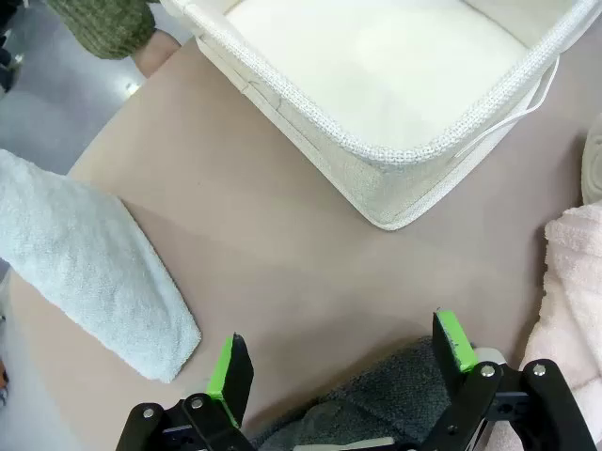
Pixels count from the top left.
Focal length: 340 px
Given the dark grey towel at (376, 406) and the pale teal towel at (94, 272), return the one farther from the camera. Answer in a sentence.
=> That would be the pale teal towel.
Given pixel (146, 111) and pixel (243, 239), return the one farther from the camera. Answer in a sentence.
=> That would be pixel (146, 111).
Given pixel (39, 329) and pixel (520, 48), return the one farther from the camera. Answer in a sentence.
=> That would be pixel (39, 329).
